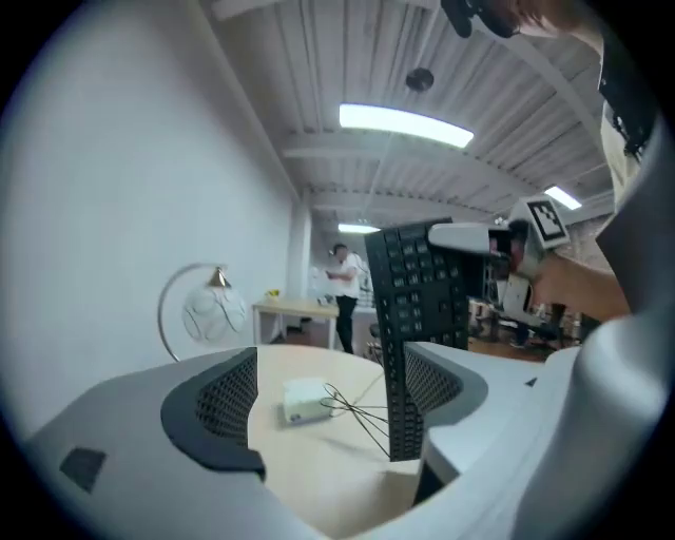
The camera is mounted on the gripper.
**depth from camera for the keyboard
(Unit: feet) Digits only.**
0.6

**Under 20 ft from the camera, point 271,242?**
Yes.

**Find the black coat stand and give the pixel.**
No black coat stand visible.

